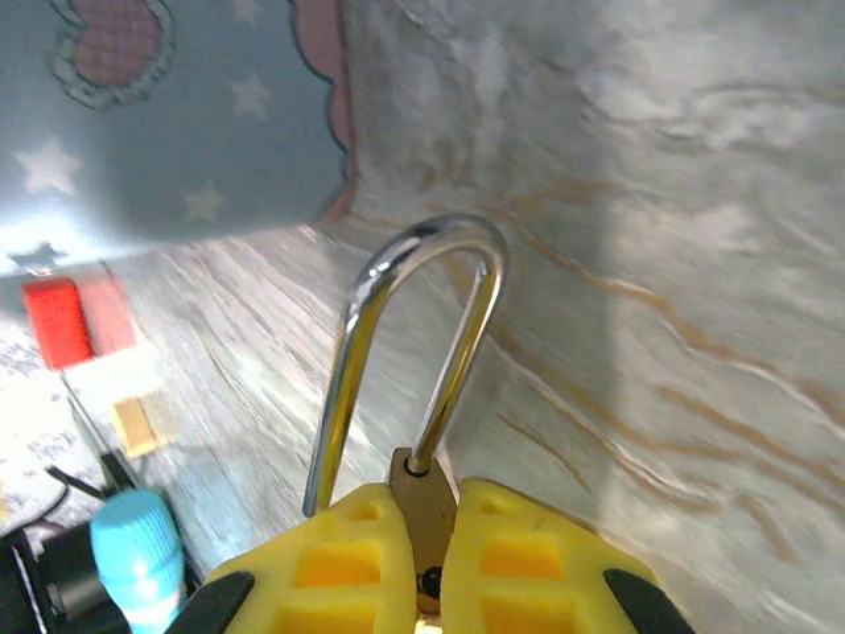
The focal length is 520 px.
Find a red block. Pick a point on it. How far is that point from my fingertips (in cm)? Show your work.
Where the fingertips would meet: pixel (430, 512), depth ≈ 9.3 cm
Red block: pixel (54, 307), depth ≈ 34.1 cm
Forward = object depth - fingertip depth = 34.1 - 9.3 = 24.8 cm
Right of the fingertips ≈ -24.8 cm
Down from the fingertips ≈ -4.2 cm
Total distance = √(forward² + right² + down²) = √(24.8² + (-24.8)² + (-4.2)²) = 35.3 cm
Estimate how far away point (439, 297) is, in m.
0.082
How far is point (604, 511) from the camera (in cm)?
7.0
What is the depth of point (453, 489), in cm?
9.3
